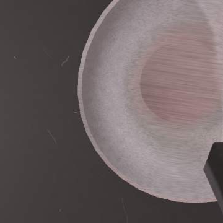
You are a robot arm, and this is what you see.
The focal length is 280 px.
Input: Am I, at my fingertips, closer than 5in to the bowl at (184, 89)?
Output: no
